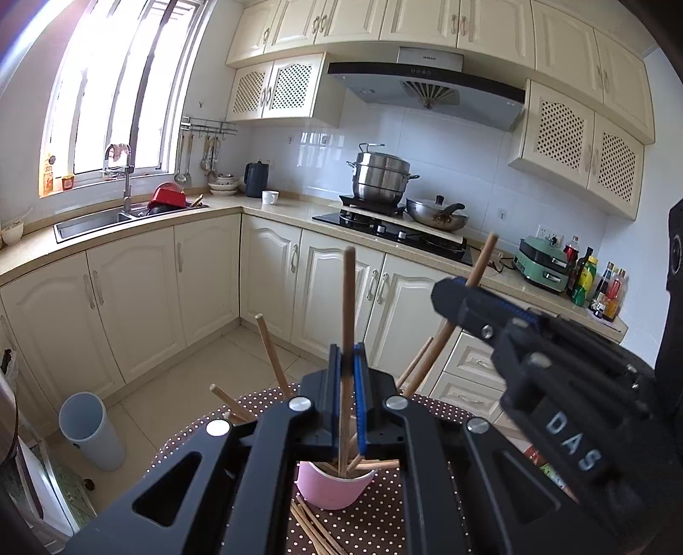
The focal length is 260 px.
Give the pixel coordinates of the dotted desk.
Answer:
(192, 431)

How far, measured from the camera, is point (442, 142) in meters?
1.272

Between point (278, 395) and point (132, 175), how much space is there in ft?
5.174

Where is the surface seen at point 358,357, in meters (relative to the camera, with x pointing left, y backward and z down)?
(-0.007, -0.109, 0.030)

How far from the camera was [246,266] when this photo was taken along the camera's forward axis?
4.696 feet

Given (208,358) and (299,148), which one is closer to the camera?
(208,358)

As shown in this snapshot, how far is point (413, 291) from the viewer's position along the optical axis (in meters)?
1.052

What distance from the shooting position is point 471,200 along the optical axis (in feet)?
4.294

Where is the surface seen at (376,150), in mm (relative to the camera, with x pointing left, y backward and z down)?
(-208, -1454, -835)

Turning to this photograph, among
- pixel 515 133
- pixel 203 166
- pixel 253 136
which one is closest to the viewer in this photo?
pixel 515 133

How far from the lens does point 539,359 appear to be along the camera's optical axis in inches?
2.42

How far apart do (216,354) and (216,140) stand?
143.9cm

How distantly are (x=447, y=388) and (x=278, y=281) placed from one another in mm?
1014

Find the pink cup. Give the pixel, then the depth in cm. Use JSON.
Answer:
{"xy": [335, 487], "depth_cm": 19.0}

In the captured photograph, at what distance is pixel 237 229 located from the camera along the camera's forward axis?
4.373 feet

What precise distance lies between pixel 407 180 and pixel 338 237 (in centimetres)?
47.7

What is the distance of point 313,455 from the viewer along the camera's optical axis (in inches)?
2.59

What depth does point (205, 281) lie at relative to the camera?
1.237 meters
